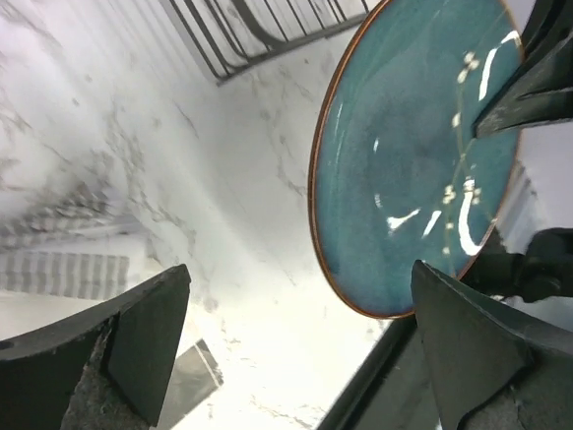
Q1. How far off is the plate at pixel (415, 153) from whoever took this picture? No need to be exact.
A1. The plate at pixel (415, 153) sits about 25 cm away.

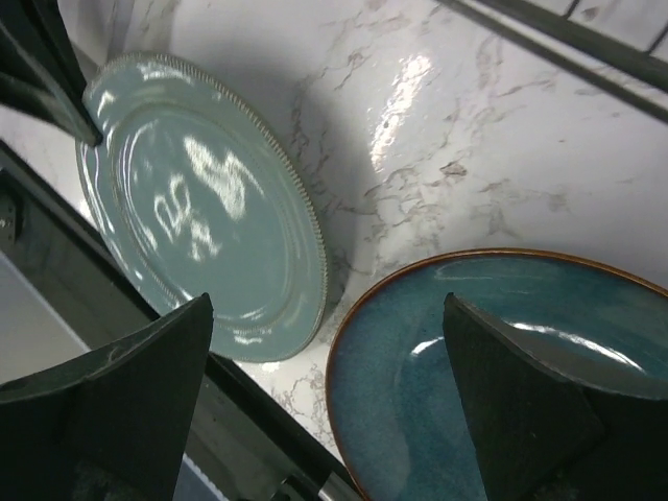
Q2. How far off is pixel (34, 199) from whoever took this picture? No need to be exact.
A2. Pixel (34, 199) sits about 44 cm away.

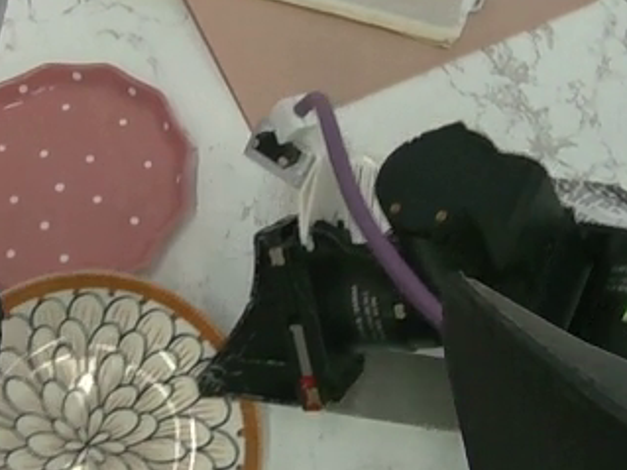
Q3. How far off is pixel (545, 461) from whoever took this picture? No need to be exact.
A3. Pixel (545, 461) sits about 11 cm away.

